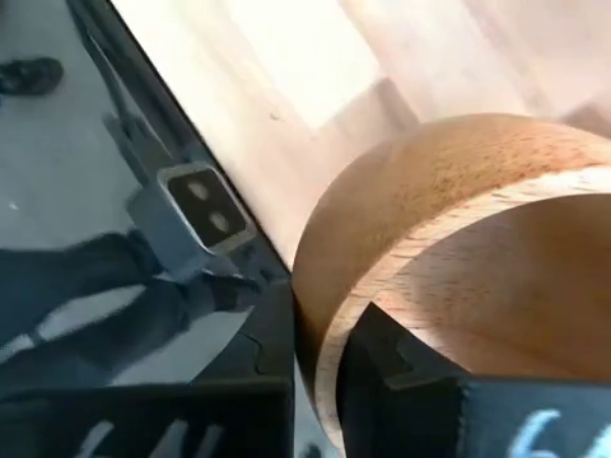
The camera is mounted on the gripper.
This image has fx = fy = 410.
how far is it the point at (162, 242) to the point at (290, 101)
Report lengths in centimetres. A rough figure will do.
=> 9 centimetres
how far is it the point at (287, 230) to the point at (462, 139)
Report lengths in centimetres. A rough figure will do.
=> 14 centimetres
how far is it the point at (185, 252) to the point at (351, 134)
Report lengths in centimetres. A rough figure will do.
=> 10 centimetres
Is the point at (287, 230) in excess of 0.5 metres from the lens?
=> no
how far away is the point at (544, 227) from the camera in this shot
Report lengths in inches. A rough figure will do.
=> 5 inches
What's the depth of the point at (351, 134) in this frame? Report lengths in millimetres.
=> 198 millimetres
